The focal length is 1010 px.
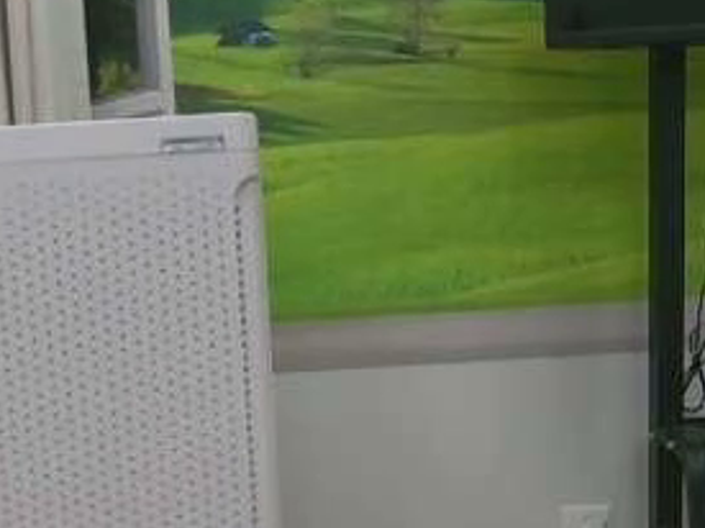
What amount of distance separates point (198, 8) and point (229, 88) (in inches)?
5.22

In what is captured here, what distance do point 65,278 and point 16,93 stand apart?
47.3 cm

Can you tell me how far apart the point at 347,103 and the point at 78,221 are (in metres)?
0.650

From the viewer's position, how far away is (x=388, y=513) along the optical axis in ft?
5.580

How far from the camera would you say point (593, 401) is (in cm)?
171.5

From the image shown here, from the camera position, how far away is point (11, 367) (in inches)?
44.47

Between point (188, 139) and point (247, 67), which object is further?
point (247, 67)

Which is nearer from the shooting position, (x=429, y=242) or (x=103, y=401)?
(x=103, y=401)

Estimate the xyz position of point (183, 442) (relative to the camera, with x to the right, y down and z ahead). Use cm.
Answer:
(-19.6, 20.6, 114.8)

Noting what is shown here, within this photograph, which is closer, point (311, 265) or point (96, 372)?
point (96, 372)

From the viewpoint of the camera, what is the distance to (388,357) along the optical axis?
168.9cm

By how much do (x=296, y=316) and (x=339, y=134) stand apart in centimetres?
30.2

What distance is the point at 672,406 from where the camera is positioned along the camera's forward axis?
1.573 m

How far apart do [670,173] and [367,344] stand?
20.88 inches

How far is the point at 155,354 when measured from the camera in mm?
1142

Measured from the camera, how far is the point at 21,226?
44.26 inches

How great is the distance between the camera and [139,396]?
1.142 m

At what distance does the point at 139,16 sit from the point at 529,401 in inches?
35.12

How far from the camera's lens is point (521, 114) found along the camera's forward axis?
5.536 ft

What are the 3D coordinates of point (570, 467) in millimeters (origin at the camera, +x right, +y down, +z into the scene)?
(367, 346, 1716)

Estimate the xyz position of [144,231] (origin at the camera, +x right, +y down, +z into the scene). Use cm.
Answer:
(-23.4, -3.5, 113.6)
